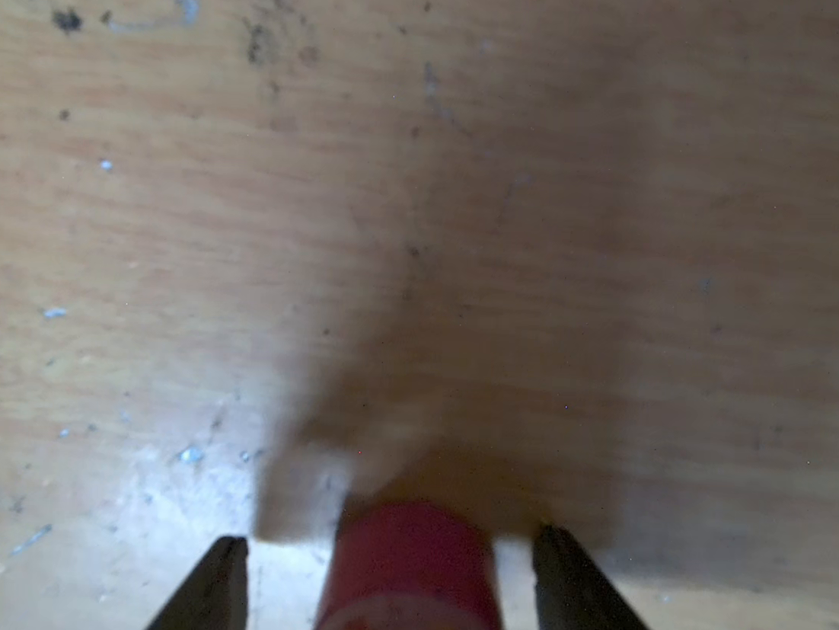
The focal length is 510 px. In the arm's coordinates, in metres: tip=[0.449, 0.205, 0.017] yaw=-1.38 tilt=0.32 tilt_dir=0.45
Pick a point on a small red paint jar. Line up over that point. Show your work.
Small red paint jar: pixel (409, 608)
Where the gripper would land: (381, 560)
Offset right in the picture ≈ 0.005 m
Offset up in the picture ≈ 0.009 m, after correcting for the viewing angle (in raw pixels, the point is below the landing spot)
Picture right, in the arm's axes = (cos(yaw), sin(yaw)) = (cos(-1.38), sin(-1.38)) = (0.190, -0.982)
Picture up, in the arm's axes = (-sin(yaw), cos(yaw)) = (0.982, 0.190)
Move = offset right × picture right + offset up × picture up = 0.005 × (0.190, -0.982) + 0.009 × (0.982, 0.190) = (0.010, -0.003) m
Target = tip + move = (0.449, 0.205) + (0.010, -0.003) = (0.459, 0.202) m
Length of the move = √(0.010² + (-0.003)²) = 0.010 m
Lined up already (within 0.02 m)? 0.010 < 0.02, so yes
